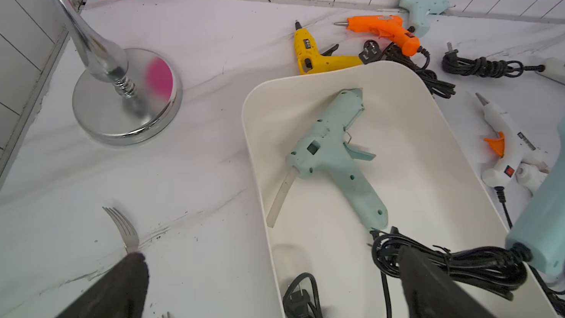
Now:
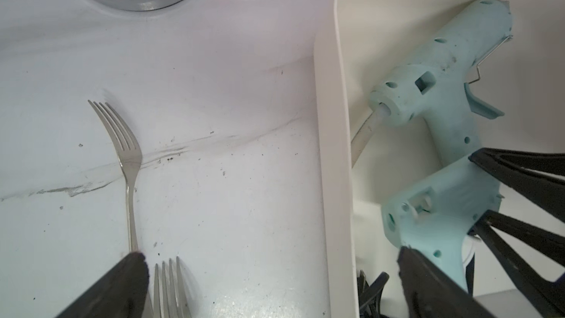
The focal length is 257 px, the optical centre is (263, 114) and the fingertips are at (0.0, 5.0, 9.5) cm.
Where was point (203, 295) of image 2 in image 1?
out of view
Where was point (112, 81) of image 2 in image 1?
[117, 191]
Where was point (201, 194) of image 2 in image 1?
[182, 258]
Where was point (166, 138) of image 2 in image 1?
[155, 223]
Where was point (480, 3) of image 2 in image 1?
[341, 93]
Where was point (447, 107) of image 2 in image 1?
[333, 159]
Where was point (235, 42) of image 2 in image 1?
[196, 149]
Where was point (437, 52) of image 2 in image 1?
[317, 127]
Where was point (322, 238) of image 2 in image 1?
[273, 273]
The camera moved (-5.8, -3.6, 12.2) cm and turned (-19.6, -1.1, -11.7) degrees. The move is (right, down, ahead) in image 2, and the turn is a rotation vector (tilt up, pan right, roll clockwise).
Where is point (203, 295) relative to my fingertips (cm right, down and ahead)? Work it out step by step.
In image 1: out of view, so can't triangulate
Estimated depth ≈ 20.9 cm
Right of the camera ≈ -4.9 cm
Down from the camera ≈ 13.8 cm
From the fingertips = (right, down, depth) − fingertips = (-4.9, 13.8, 20.9) − (0.0, 5.0, 9.5) = (-4.9, 8.8, 11.4) cm
Between the fingers? no
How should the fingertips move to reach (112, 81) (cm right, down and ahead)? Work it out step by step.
In image 1: (117, 191)
Lens distortion: small, but non-square pixels can throw off triangulation
Estimated depth ≈ 22.0 cm
Right of the camera = (x − centre x) × depth / focal length = (112 − 263) × 22.0 / 257 = -12.9 cm
Down from the camera = (y − centre y) × depth / focal length = (81 − 114) × 22.0 / 257 = -2.8 cm
From the fingertips = (right, down, depth) − fingertips = (-12.9, -2.8, 22.0) − (0.0, 5.0, 9.5) = (-12.9, -7.8, 12.5) cm
Between the fingers? no
